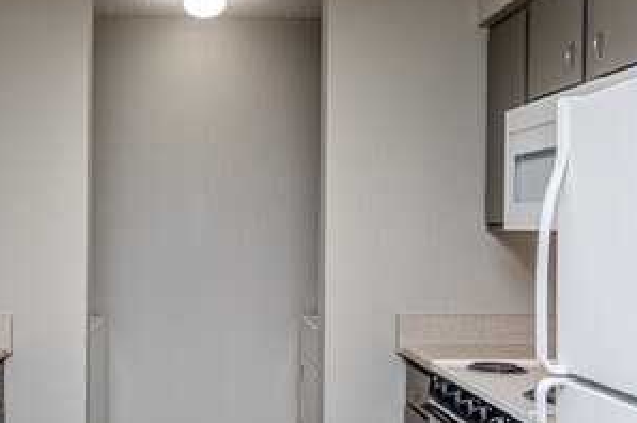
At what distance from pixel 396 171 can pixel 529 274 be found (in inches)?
26.5

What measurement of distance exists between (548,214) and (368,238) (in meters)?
1.53

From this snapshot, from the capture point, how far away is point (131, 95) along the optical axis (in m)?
4.14

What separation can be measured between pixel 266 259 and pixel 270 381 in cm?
64

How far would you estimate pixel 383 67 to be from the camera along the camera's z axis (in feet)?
10.6

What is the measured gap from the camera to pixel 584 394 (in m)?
1.59

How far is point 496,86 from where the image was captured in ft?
10.5

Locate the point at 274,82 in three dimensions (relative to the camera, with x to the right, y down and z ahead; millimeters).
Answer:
(-240, -679, 4247)

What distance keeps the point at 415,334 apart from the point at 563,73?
3.75ft

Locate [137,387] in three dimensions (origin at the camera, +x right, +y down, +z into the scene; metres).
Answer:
(-0.95, 0.92, 4.11)

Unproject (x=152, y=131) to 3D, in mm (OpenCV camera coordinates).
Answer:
(-872, -419, 4150)

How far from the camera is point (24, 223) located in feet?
9.95

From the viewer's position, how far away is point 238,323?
4.19m

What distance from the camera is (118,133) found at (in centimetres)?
412

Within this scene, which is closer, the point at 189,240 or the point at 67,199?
the point at 67,199

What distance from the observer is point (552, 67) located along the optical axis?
2.73 metres

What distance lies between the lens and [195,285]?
417cm

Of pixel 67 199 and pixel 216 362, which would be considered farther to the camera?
pixel 216 362

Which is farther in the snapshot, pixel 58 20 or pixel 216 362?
pixel 216 362

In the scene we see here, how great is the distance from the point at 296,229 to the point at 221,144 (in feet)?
1.96

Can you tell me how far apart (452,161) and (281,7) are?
4.28 ft
